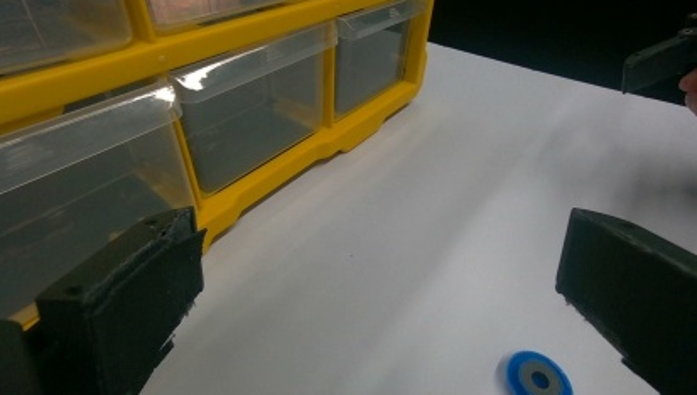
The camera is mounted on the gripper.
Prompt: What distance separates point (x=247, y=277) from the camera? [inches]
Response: 8.2 in.

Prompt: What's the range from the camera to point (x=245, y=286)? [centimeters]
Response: 20.5 cm.

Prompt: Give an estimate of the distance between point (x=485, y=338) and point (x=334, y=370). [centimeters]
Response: 7.9 cm.

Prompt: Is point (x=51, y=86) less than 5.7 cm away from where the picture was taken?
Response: Nope.

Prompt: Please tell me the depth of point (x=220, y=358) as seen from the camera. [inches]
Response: 6.8 in.

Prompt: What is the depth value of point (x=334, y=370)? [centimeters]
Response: 17.3 cm.

